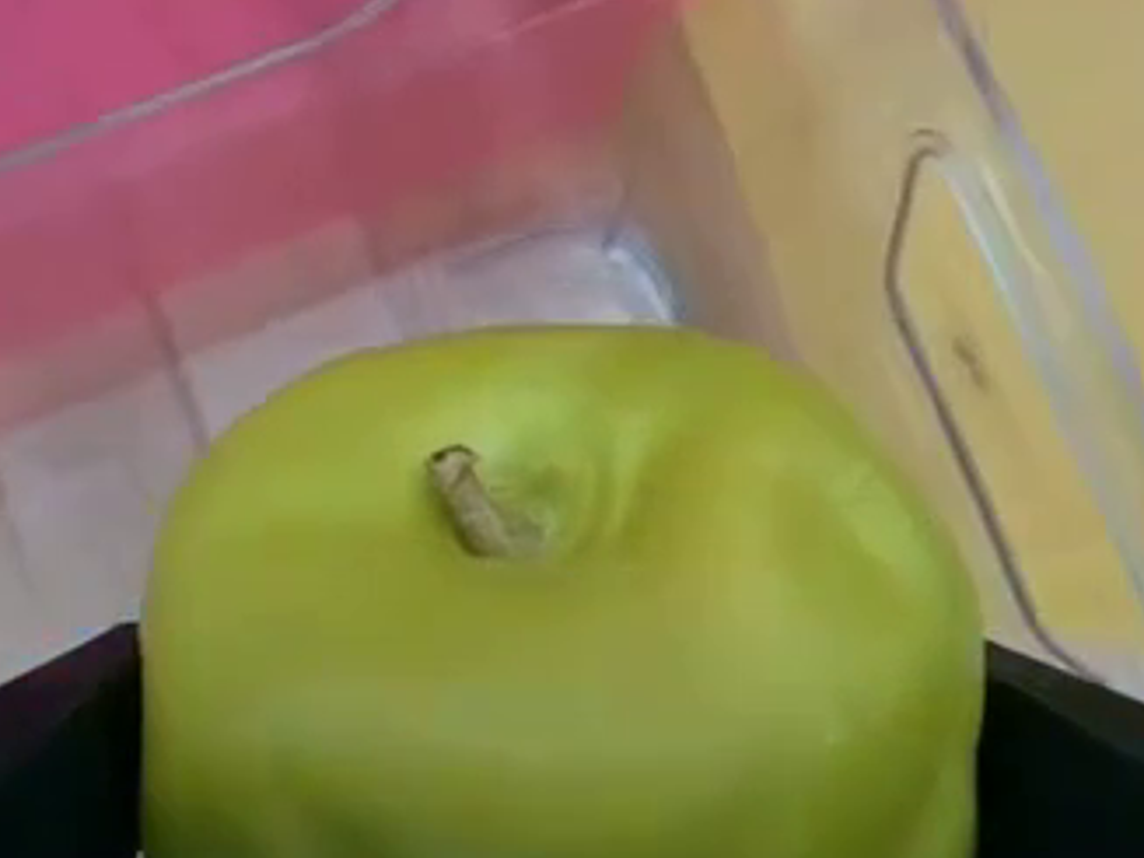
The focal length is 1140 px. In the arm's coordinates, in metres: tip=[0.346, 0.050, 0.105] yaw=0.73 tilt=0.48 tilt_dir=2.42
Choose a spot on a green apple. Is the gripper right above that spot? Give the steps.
Green apple: pixel (561, 761)
Spot straight below the gripper: (544, 668)
Offset right in the image ≈ -0.001 m
Offset up in the image ≈ -0.004 m
Image right, in the arm's axes = (cos(yaw), sin(yaw)) = (cos(0.73), sin(0.73)) = (0.745, 0.667)
Image up, in the arm's axes = (-sin(yaw), cos(yaw)) = (-0.667, 0.745)
Move = offset right * image right + offset up * image up = -0.001 * (0.745, 0.667) + (-0.004) * (-0.667, 0.745) = (0.002, -0.004) m
New position = tip + move = (0.346, 0.050) + (0.002, -0.004) = (0.348, 0.046) m
Length of the move = sqrt(0.002^2 + (-0.004)^2) = 0.004 m
Lined up (within 0.02 m)? 0.004 < 0.02, so yes
